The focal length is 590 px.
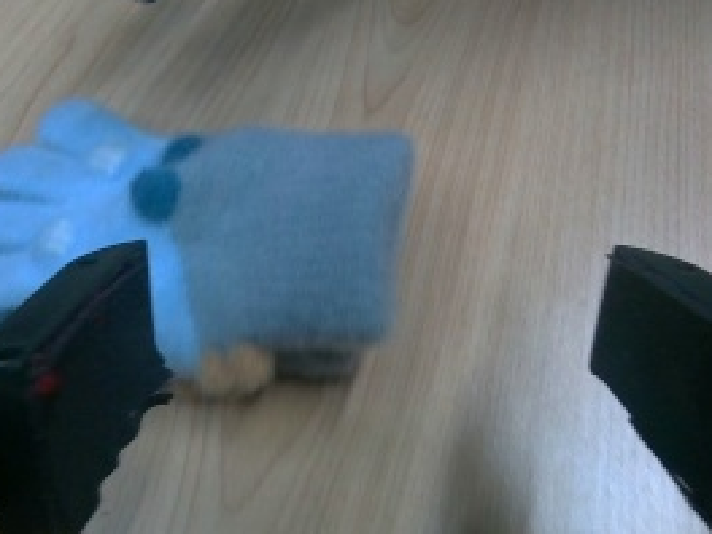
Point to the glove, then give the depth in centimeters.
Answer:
(209, 241), 13.5 centimeters

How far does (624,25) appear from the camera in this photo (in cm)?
21.1

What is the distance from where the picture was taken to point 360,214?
12.7cm

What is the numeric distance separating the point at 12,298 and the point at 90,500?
91mm

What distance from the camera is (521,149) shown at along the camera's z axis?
0.185 meters

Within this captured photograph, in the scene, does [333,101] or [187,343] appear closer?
[187,343]

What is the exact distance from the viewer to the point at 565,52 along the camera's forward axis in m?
0.206

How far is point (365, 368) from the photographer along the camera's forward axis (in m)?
0.151

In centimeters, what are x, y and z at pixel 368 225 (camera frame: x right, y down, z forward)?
(0.2, -0.9, 12.6)

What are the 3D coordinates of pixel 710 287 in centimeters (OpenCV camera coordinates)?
(4.9, 0.3, 8.4)

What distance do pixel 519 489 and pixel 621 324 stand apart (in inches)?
2.28

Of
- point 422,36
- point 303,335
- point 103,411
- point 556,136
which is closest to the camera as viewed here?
point 103,411

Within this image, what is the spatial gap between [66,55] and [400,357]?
0.181 meters

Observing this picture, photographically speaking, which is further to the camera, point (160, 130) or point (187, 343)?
point (160, 130)

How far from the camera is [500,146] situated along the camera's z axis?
7.30 inches

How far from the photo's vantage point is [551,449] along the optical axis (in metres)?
0.138

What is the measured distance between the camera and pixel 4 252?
0.155 metres
